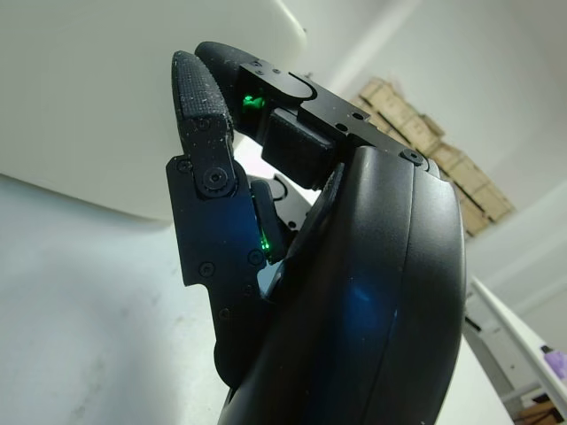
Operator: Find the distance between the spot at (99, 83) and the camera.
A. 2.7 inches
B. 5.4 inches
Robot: B
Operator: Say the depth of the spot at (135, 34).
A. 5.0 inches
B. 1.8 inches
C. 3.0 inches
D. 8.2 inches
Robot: A
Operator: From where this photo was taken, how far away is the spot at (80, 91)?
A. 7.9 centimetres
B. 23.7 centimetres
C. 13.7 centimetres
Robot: C
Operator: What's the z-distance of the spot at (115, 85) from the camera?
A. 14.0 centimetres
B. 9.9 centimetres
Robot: A
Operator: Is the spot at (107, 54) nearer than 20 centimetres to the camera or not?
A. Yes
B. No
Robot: A
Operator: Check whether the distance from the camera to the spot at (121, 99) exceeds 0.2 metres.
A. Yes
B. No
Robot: B
